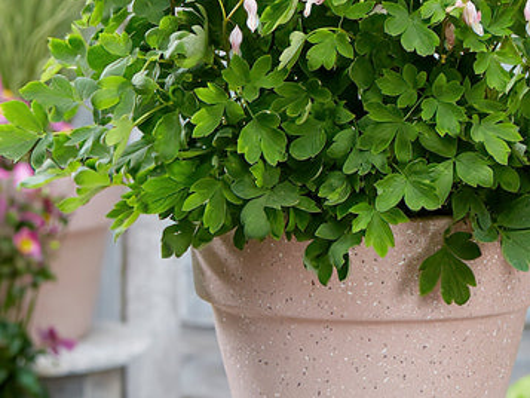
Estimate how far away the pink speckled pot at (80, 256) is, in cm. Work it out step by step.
Edges: (107, 188), (69, 341)
Actual size: about 20.7 cm
Size in pixels = sqrt((107 - 69)^2 + (341 - 188)^2) = 158 px
Focal length: about 2750 px
Depth = focal length * actual size / size in pixels = 2750 * 20.7 / 158 = 360.3 cm
